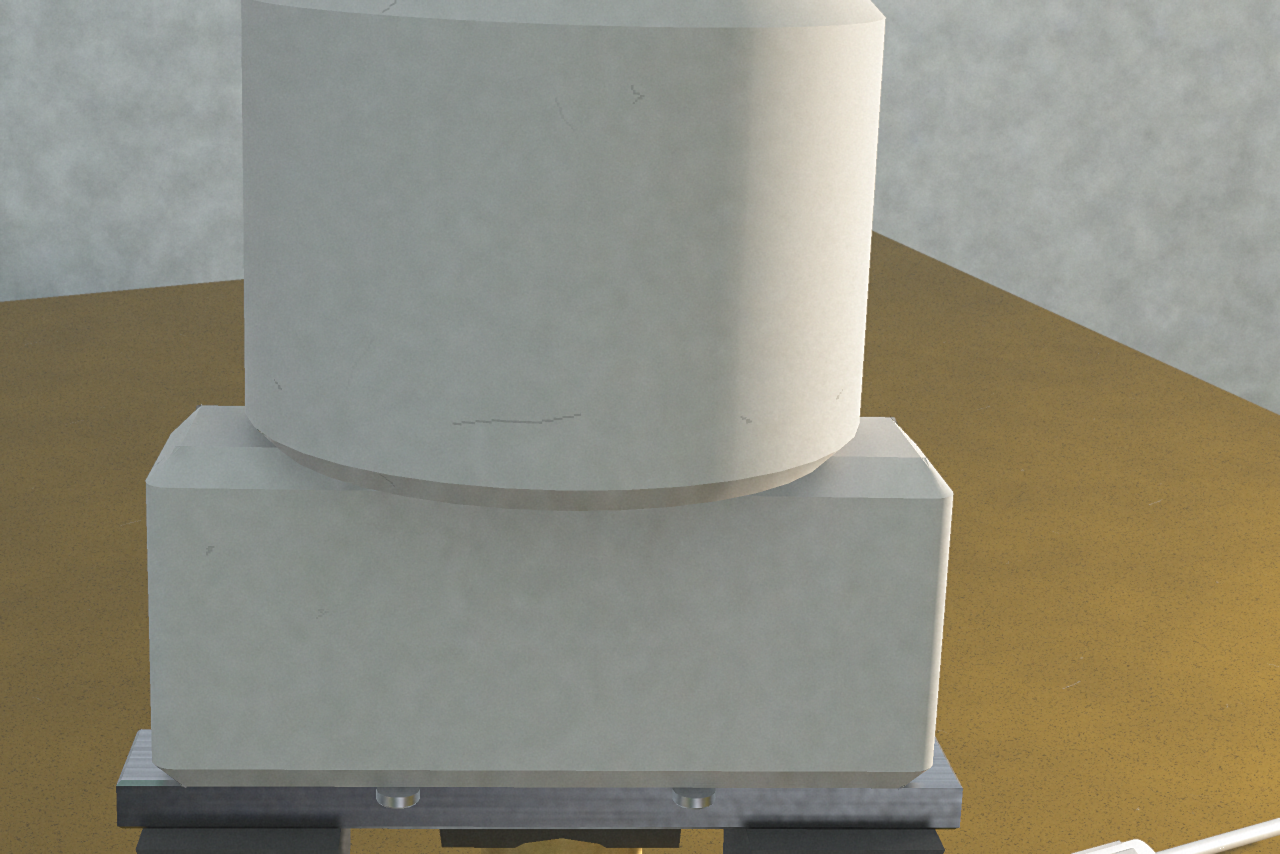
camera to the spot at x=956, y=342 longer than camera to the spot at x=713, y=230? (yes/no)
Yes.
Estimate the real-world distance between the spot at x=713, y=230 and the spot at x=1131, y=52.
138.5 in.
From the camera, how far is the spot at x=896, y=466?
9.3 in.
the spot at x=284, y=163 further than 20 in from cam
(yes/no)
No.
